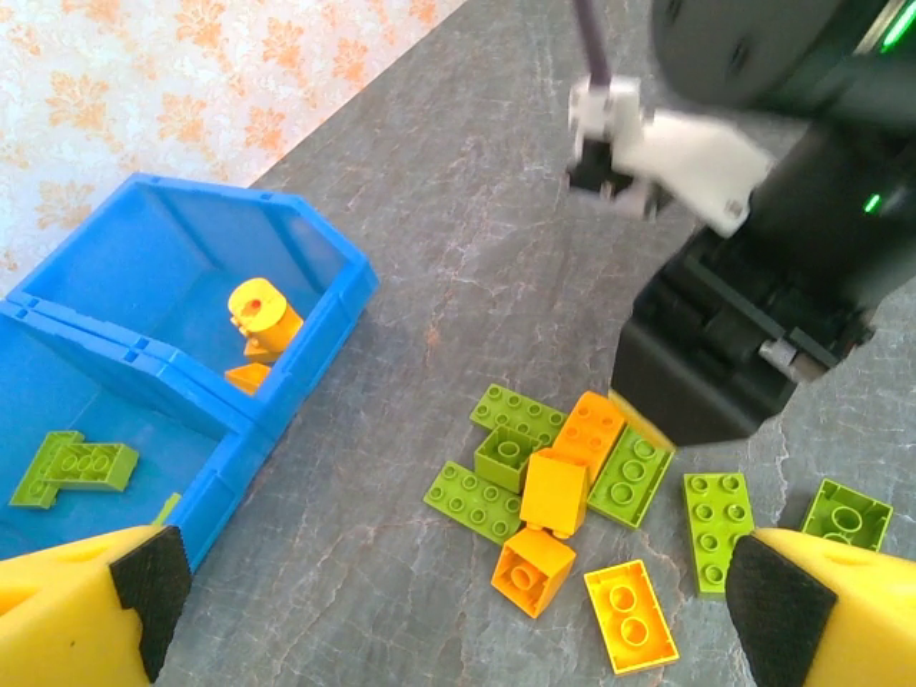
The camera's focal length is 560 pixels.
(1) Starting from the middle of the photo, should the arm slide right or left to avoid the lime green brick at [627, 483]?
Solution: left
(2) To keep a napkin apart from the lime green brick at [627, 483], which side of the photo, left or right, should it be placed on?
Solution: left
